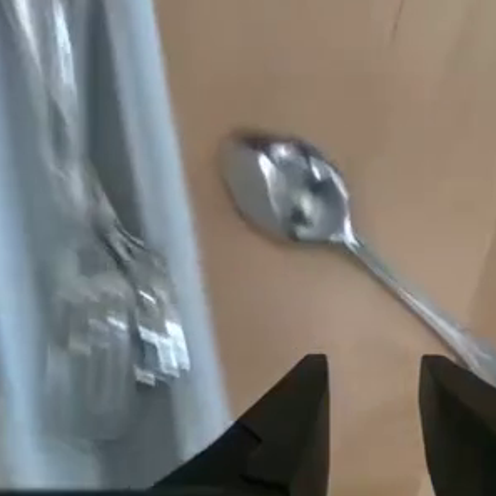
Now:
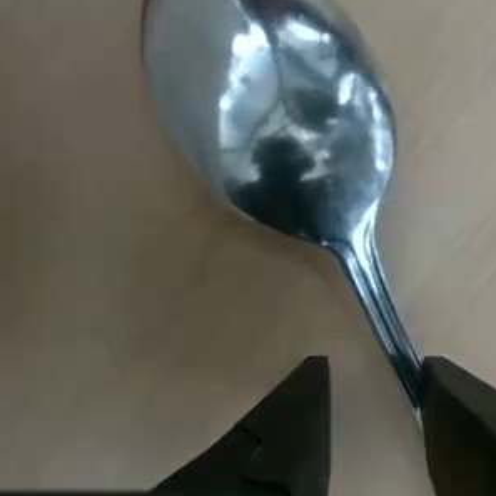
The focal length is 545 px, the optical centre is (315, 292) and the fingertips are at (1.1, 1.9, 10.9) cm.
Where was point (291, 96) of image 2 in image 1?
[298, 181]
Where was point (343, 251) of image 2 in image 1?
[341, 240]
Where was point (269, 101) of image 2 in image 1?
[286, 186]
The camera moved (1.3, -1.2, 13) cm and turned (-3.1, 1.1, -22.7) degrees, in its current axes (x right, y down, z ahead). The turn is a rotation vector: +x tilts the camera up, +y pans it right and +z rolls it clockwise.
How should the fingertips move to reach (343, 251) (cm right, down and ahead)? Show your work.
In image 1: (341, 240)
Lens distortion: too large to triangulate
Depth ≈ 10.1 cm
Right of the camera = (x - centre x) · depth / focal length = (343 - 315) · 10.1 / 545 = 0.5 cm
Down from the camera = (y - centre y) · depth / focal length = (251 - 292) · 10.1 / 545 = -0.8 cm
Offset = (right, down, depth) - fingertips = (0.5, -0.8, 10.1) - (1.1, 1.9, 10.9) = (-0.6, -2.7, -0.8) cm
Between the fingers? no
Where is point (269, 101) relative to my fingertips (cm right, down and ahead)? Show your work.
In image 1: (286, 186)
Lens distortion: small
Corrected for the turn = (286, 186) rotated by (3.1, -1.1, 22.7) degrees = (325, 151)
Disparity in x = 325 - 269 = 56 px
Pixels from centre = 325 - 315 = 10 px
Depth = (focal length · move right - pixels from centre · move ahead) / disparity = (545 · 1.3 - 10 · 13) / 56 = (708.5 - 130) / 56 = 578.5 / 56 = 10.3 cm
Right of the camera = (x - centre x) · depth / focal length = (269 - 315) · 10.3 / 545 = -0.9 cm
Down from the camera = (y - centre y) · depth / focal length = (101 - 292) · 10.3 / 545 = -3.6 cm
Offset = (right, down, depth) - fingertips = (-0.9, -3.6, 10.3) - (1.1, 1.9, 10.9) = (-2.0, -5.5, -0.6) cm
Between the fingers? no
